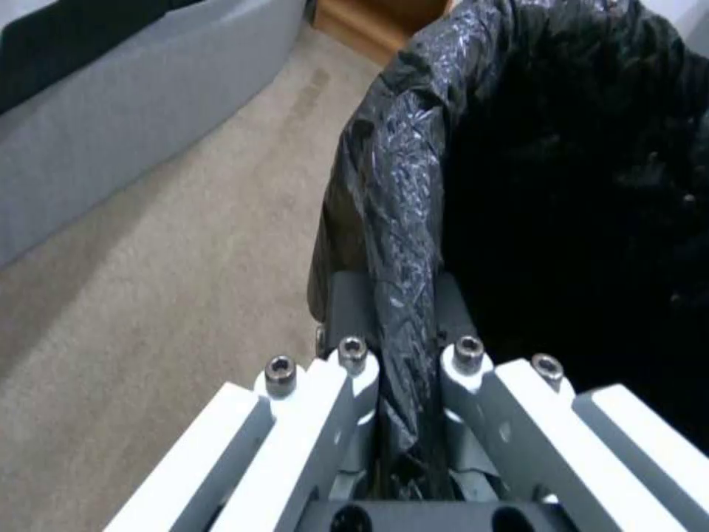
> What depth would a depth sensor at the camera report for the surface at x=196, y=39? Give it in inches. Number only.
23.7
> Compare the depth of the surface at x=471, y=107 and the surface at x=453, y=437. Which is farther?
surface at x=471, y=107
> Determine the distance from the surface at x=21, y=214 to the surface at x=453, y=437. Give it in inches. Number only.
22.6
> Which one is more in the foreground, the surface at x=21, y=214 or the surface at x=343, y=414?
surface at x=343, y=414
> please estimate depth for the surface at x=29, y=256
Give it in inches. Number only.
18.9
> camera to the surface at x=435, y=324 distance pls
Give it in inches. Number only.
3.7
> how far apart the surface at x=196, y=39 and the surface at x=471, y=107
Give it in inches. Number only.
23.7
